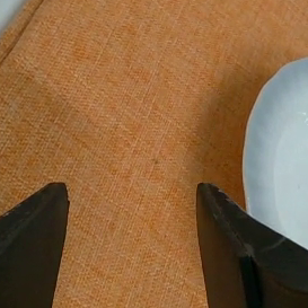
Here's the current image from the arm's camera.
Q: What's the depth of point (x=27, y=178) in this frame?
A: 194 mm
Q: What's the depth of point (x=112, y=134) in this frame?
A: 226 mm
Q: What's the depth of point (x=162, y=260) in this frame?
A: 224 mm
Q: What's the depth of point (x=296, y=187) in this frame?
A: 276 mm
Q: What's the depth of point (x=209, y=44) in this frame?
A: 276 mm
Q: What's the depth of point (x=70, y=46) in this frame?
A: 218 mm
